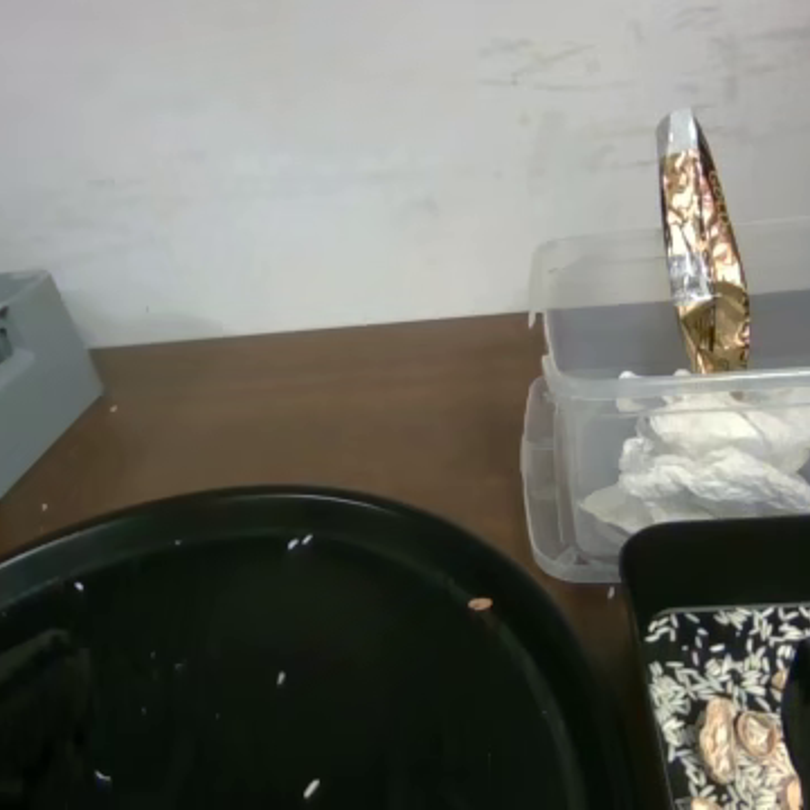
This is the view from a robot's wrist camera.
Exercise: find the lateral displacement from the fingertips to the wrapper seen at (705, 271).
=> Roughly 5.9 inches to the right.
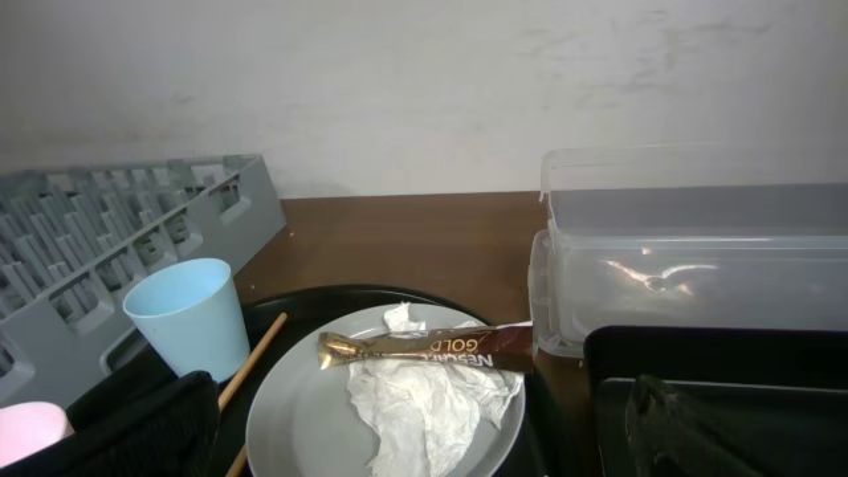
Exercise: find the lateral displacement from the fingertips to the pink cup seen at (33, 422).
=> Roughly 8.2 inches to the left.
